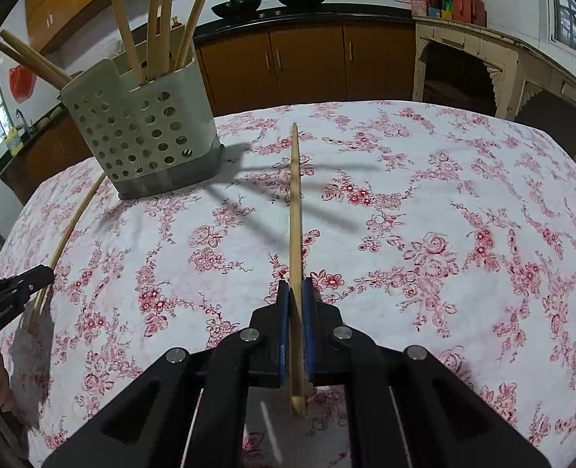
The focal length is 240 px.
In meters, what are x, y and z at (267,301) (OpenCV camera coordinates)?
(-0.012, 0.038, 0.131)

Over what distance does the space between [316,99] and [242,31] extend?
573mm

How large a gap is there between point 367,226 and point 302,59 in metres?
1.249

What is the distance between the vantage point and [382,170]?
0.191 meters

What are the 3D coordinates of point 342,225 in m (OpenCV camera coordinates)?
(0.037, -0.005, 0.158)

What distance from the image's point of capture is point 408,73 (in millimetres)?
1002

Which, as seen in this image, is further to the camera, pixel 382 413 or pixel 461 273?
pixel 461 273

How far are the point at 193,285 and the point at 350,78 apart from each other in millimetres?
1352

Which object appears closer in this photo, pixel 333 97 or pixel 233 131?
pixel 233 131

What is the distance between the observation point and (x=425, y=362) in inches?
2.37

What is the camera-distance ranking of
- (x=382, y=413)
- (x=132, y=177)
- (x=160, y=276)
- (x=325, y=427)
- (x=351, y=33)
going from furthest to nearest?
(x=351, y=33) → (x=132, y=177) → (x=160, y=276) → (x=325, y=427) → (x=382, y=413)

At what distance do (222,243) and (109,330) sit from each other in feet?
0.358

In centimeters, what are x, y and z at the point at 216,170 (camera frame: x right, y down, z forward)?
(-6.8, -6.0, 21.5)

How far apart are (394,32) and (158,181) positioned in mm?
1358

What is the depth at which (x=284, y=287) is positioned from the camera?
11.5cm

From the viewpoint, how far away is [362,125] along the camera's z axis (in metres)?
0.244

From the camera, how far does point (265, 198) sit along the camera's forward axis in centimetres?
18.4

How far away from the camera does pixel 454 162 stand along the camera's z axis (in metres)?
0.190

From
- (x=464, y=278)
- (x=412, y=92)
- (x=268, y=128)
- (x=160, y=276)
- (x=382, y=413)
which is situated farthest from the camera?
(x=412, y=92)

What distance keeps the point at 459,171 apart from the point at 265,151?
0.192 metres

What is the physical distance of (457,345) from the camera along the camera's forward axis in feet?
0.312

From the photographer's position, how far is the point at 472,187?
16.5 centimetres
